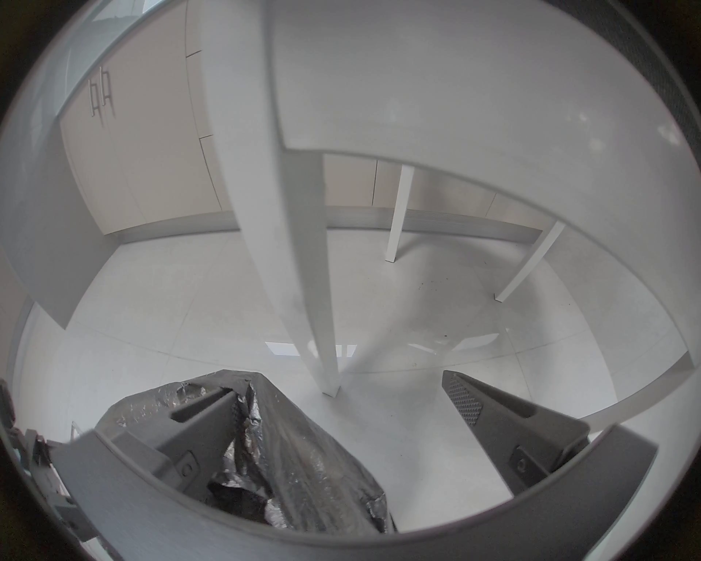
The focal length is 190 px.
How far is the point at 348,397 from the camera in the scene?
0.971ft

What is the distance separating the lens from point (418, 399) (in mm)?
292

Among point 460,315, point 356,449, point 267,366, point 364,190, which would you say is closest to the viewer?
point 356,449

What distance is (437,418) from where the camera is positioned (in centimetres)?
26.8

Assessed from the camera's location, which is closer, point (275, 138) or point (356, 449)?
point (275, 138)

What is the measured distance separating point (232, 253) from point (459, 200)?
699mm

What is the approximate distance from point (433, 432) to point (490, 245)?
65.8 centimetres

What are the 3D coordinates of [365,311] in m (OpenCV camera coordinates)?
(0.036, 0.067, 0.412)

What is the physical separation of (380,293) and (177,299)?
0.550 m

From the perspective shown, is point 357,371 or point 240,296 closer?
point 357,371

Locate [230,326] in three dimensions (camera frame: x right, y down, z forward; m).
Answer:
(-0.265, 0.101, 0.373)

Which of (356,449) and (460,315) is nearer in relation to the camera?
(356,449)

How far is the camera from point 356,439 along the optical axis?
0.250 m

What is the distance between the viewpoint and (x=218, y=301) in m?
0.415

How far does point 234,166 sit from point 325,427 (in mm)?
350

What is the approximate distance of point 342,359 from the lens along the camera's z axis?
34.2 centimetres

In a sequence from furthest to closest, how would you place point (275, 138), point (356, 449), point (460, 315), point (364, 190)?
point (364, 190), point (460, 315), point (356, 449), point (275, 138)

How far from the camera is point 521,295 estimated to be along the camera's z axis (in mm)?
450

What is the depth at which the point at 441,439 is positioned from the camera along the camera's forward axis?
0.798 ft

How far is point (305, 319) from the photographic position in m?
0.095

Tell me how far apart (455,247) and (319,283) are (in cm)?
62.1

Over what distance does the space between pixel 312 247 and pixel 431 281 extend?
464mm

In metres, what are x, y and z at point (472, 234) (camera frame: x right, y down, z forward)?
(0.462, -0.174, 0.624)
